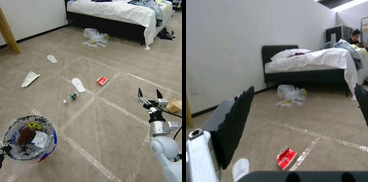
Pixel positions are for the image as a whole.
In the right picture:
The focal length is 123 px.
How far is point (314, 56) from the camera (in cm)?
212.5
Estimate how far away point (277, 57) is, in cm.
299.8
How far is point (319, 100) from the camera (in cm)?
188.5
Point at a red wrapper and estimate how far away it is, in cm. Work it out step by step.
Pixel: (286, 158)
Opposite edges: (279, 167), (291, 149)
Apparent span = √((291 − 279)² + (167 − 149)²) = 22 px
True span ≈ 14.7 cm
Depth = focal length × true span ÷ apparent span = 123 × 14.7 ÷ 22 = 82.2 cm
